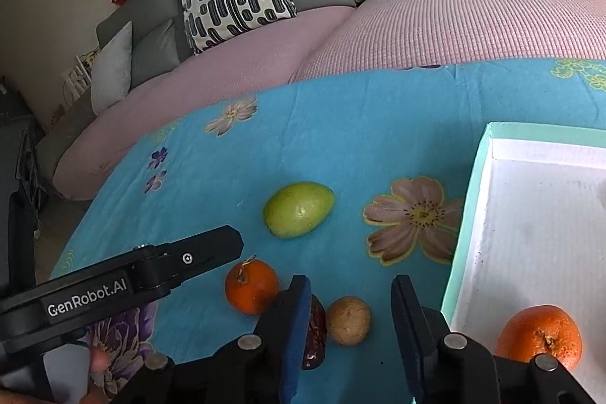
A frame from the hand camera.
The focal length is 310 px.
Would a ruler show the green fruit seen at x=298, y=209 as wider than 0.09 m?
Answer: no
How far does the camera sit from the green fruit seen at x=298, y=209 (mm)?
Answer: 206 mm
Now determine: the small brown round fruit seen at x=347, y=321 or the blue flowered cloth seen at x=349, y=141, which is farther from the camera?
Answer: the blue flowered cloth
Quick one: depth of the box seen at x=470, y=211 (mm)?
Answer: 152 mm
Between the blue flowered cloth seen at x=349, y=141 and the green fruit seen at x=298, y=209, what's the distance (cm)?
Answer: 9.5 cm
